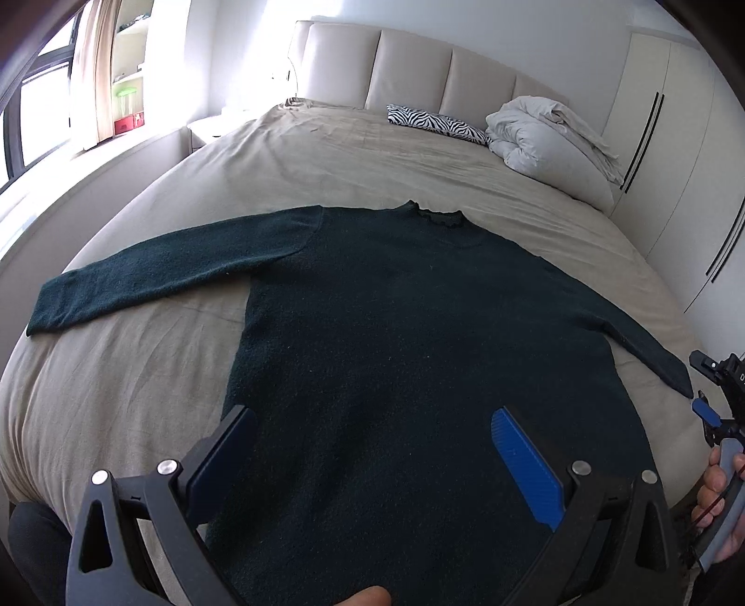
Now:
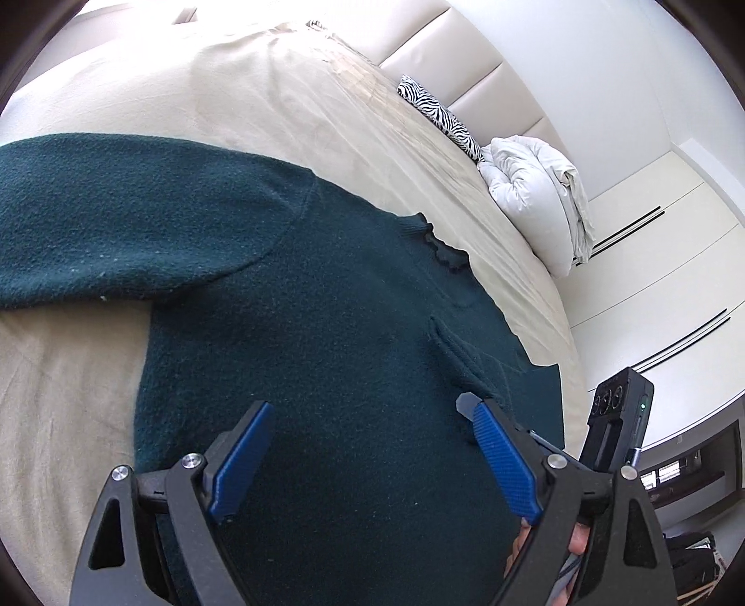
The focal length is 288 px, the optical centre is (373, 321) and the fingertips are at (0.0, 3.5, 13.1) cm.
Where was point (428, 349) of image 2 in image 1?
[431, 273]
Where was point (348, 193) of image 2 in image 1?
[350, 208]
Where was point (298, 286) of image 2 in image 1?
[323, 257]
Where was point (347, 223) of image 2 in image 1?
[351, 223]
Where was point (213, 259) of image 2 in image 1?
[275, 255]
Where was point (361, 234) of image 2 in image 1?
[363, 225]
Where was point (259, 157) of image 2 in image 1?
[286, 210]
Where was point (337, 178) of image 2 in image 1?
[341, 203]
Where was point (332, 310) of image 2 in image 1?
[349, 265]
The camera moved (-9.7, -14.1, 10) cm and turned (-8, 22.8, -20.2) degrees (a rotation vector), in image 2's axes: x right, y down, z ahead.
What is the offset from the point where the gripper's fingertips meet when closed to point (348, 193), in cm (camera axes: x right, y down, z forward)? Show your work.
In image 1: (350, 208)
Lens distortion: small
Corrected for the turn = (350, 208) rotated by (8, -22.8, 20.2) degrees = (278, 122)
Parallax in y = 122 − 193 = -71 px
Pixels from centre = 122 − 321 = -199 px
Depth = (focal length × move down − pixels from centre × move ahead) / parallax = (288 × (-14.1) − (-199) × 10) / (-71) = (-4060.8 − (-1990)) / (-71) = -2070.8 / (-71) = 29.2 cm
Right of the camera ≈ -2.7 cm
Down from the camera ≈ -14.1 cm
From the fingertips = (right, down, depth) − fingertips = (-2.7, -14.1, 29.2) − (0.0, 3.5, 13.1) = (-2.7, -17.6, 16.1) cm
If I closed now, would that point be between the fingertips? no
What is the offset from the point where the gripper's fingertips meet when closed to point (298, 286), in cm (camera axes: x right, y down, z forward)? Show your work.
In image 1: (323, 257)
Lens distortion: small
Corrected for the turn = (323, 257) rotated by (8, -22.8, 20.2) degrees = (226, 161)
Parallax in y = 161 − 286 = -125 px
Pixels from centre = 161 − 321 = -160 px
Depth = (focal length × move down − pixels from centre × move ahead) / parallax = (288 × (-14.1) − (-160) × 10) / (-125) = (-4060.8 − (-1600)) / (-125) = -2460.8 / (-125) = 19.7 cm
Right of the camera ≈ -5.3 cm
Down from the camera ≈ -2.5 cm
From the fingertips = (right, down, depth) − fingertips = (-5.3, -2.5, 19.7) − (0.0, 3.5, 13.1) = (-5.3, -6.0, 6.6) cm
If I closed now, would that point be between the fingertips? no
